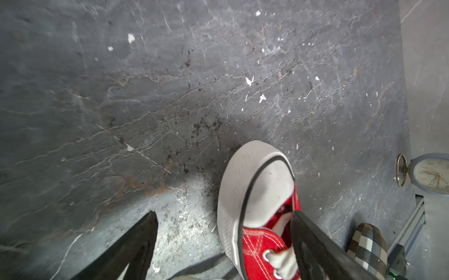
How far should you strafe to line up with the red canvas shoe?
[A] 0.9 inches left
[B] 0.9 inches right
[B]
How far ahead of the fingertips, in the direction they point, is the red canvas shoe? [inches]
0.7 inches
